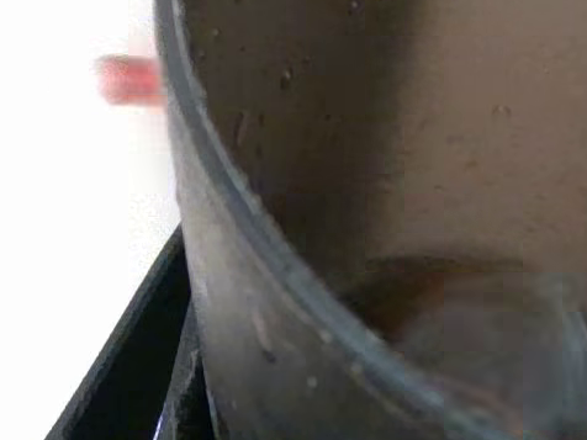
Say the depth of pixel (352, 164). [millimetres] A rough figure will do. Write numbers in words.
One hundred fifty-three millimetres
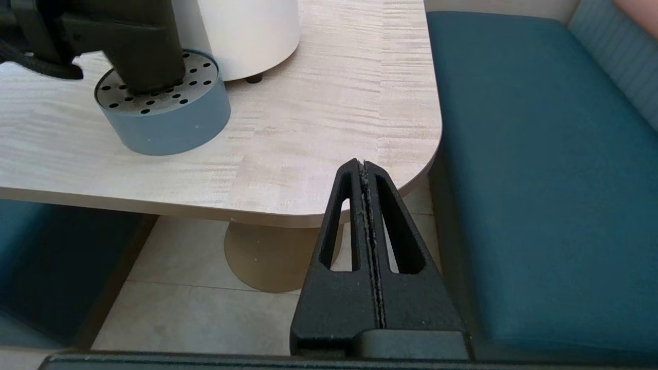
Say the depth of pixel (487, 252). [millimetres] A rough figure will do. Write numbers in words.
Six hundred millimetres
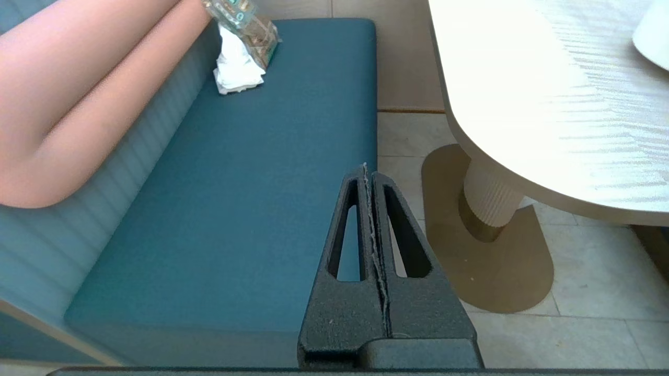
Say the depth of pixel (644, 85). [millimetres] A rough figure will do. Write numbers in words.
Four hundred twenty-seven millimetres
